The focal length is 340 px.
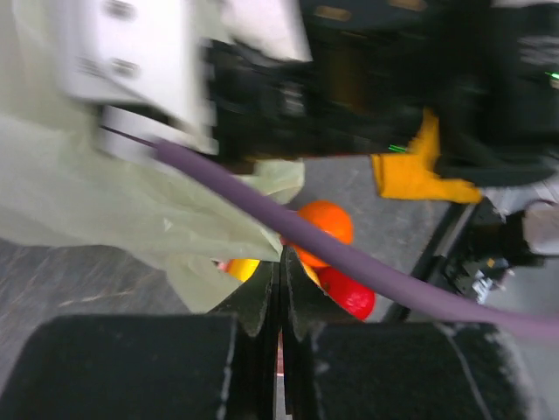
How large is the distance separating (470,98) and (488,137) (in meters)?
0.021

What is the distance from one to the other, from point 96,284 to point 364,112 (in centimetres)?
32.9

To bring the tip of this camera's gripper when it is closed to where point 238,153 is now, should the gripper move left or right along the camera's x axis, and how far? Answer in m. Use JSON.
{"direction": "left", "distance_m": 0.025}

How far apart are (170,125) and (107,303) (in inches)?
11.53

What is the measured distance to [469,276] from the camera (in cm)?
59.8

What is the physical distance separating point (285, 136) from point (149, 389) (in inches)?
6.55

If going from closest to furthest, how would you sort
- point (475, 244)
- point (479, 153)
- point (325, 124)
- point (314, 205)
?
point (479, 153), point (325, 124), point (314, 205), point (475, 244)

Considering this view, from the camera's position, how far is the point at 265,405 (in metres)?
0.069

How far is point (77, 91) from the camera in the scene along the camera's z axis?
113mm

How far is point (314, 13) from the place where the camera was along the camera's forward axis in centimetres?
11.1

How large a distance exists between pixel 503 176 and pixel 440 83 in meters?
0.061

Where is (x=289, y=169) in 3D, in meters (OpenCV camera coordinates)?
(0.006, -0.046, 0.377)

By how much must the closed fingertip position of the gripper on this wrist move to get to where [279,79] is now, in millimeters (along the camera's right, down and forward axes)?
(-1, -88, 30)

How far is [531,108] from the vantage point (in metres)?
0.128

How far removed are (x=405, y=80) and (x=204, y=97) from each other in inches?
3.88

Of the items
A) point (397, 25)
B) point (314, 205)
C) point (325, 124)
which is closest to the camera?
point (397, 25)

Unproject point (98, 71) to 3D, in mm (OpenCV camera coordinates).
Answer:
(-63, -47, 115)

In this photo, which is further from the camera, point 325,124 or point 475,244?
point 475,244

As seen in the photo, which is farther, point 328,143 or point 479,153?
point 328,143

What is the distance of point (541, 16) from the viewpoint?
4.54 inches

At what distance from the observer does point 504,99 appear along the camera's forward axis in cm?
13.0

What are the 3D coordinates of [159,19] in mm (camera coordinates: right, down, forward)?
(-45, -68, 121)

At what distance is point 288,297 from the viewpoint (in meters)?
0.090

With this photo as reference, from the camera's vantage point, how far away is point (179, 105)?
0.418ft

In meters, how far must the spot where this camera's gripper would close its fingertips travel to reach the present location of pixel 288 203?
0.324

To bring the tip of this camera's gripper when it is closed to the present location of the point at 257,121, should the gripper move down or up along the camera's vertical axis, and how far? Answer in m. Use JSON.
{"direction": "up", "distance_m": 0.066}

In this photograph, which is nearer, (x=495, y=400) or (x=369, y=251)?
(x=495, y=400)
